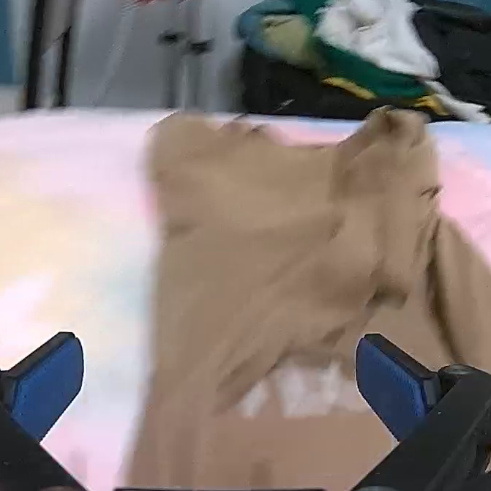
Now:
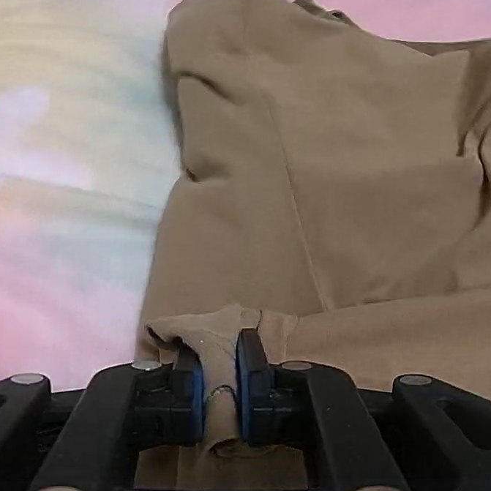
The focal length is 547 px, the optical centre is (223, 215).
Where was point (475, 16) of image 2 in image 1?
hidden
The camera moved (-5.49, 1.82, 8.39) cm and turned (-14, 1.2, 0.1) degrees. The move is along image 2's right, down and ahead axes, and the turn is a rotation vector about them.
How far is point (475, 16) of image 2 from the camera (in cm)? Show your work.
Same point in image 1: hidden, so can't triangulate
Estimated depth ≈ 41.9 cm
